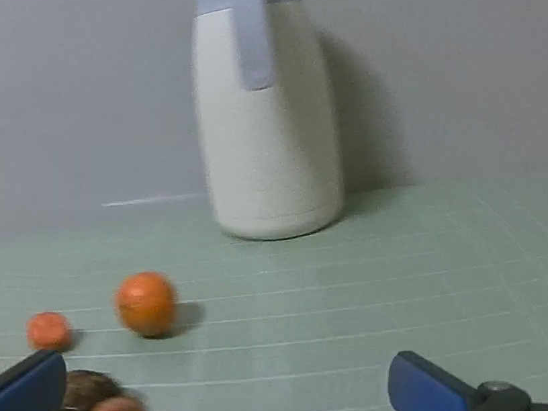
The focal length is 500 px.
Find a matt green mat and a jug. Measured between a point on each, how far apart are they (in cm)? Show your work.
Matt green mat: pixel (477, 291), depth ≈ 31.7 cm
Jug: pixel (275, 130), depth ≈ 41.8 cm
Difference across the image ≈ 18.5 cm
Depth difference = 41.8 − 31.7 = 10.1 cm
Straight-line distance = √(difference across the image² + depth difference²) = √(18.5² + 10.1²) = 21.1 cm
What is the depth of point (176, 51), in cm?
53.6
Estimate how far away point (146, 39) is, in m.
0.535
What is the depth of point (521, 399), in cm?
8.0
